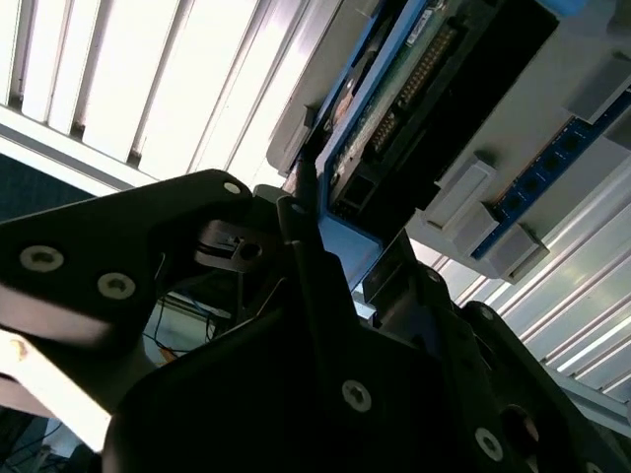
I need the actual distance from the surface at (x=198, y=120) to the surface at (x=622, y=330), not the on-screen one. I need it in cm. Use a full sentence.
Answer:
Going straight from the surface at (x=198, y=120) to the surface at (x=622, y=330) covers 39.4cm.
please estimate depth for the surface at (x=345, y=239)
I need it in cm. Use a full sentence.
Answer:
The estimated depth of the surface at (x=345, y=239) from the camera is 12.6cm.
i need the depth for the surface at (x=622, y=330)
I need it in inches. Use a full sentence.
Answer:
The surface at (x=622, y=330) sits 13.5in from the camera.
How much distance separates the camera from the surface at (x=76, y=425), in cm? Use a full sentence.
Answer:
In this image, the depth of the surface at (x=76, y=425) is roughly 6.5cm.
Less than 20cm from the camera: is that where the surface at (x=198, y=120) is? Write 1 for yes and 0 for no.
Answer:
0
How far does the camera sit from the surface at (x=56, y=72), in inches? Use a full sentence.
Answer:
Looking through the camera, the surface at (x=56, y=72) is about 9.6in away.
